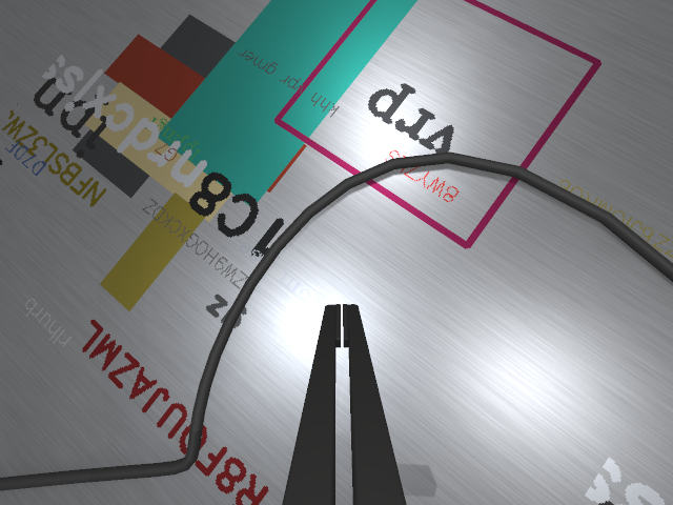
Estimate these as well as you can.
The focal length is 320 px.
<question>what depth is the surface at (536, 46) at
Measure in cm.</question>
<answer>15.2cm.</answer>
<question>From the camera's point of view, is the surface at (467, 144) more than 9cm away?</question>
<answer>Yes.</answer>
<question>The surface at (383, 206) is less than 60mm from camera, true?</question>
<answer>No.</answer>
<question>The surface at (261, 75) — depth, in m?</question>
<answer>0.166m.</answer>
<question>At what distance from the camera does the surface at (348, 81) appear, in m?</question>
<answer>0.160m.</answer>
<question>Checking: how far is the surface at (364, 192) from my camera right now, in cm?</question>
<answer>14.8cm.</answer>
